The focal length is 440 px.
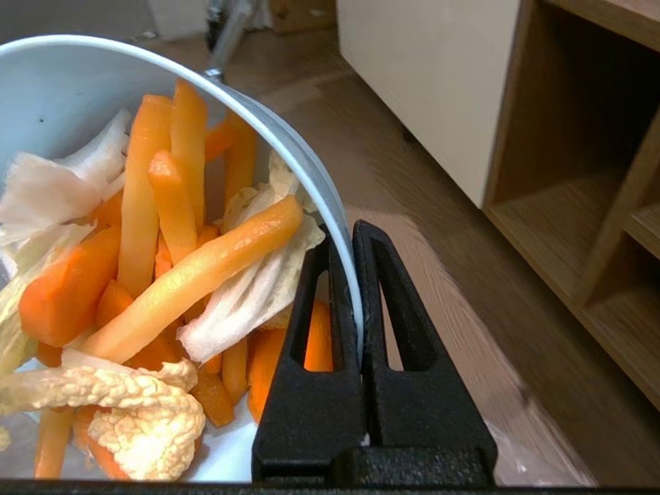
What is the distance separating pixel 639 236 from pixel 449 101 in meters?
0.35

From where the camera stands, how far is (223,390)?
147 mm

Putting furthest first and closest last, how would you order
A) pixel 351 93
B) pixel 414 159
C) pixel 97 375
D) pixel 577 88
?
pixel 351 93
pixel 414 159
pixel 577 88
pixel 97 375

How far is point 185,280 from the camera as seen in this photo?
0.12m

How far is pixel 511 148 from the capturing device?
0.56 m

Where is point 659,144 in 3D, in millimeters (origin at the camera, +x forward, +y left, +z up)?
(358, -262, 82)

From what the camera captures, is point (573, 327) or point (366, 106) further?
point (366, 106)

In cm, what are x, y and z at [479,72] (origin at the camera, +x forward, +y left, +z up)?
(56.4, -18.8, 22.1)

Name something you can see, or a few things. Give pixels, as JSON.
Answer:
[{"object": "small white ceramic dish", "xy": [9, 103]}]

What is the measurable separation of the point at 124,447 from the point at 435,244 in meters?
0.72

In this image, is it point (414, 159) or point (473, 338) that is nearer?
point (473, 338)

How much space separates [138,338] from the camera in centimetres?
11.2

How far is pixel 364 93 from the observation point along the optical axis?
1.24 m

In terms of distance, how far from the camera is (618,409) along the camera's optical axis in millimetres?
553

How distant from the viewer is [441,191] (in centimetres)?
90.0

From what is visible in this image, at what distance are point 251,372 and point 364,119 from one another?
1064 mm

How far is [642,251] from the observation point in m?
0.46

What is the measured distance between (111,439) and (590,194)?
2.144 feet
